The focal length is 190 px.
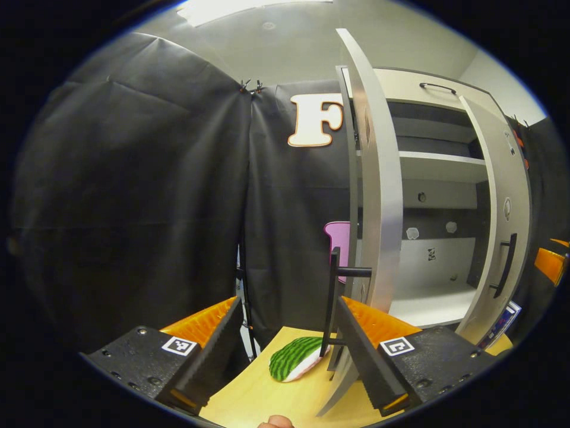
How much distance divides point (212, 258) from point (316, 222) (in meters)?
0.370

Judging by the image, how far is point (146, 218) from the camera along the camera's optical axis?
1.134ft

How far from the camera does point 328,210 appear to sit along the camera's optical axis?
0.635m

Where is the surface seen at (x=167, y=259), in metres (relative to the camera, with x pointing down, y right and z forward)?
(0.123, -0.286, 0.383)

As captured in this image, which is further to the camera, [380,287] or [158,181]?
[158,181]

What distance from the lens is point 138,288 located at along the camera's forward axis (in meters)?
0.297

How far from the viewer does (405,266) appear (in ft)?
1.692

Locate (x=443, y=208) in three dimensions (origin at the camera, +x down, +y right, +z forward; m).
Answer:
(-0.024, 0.528, 0.470)

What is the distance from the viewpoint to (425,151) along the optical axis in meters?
0.489

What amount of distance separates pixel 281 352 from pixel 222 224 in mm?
514

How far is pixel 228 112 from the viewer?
0.595 metres

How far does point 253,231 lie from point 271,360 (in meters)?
0.537

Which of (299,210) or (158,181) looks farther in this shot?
(299,210)

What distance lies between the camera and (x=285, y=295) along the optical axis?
2.271 feet

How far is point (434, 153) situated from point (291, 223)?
1.984 ft

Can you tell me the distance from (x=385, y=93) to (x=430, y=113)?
14.6 cm

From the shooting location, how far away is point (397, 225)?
10.1 cm

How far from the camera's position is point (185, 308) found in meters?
0.399

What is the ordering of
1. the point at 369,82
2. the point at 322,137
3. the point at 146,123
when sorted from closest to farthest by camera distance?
1. the point at 369,82
2. the point at 146,123
3. the point at 322,137

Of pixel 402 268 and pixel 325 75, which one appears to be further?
pixel 325 75

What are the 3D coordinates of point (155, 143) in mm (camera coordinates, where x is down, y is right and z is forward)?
(-196, -317, 355)

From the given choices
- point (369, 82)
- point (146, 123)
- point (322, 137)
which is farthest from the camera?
point (322, 137)

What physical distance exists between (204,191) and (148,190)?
17.5 cm
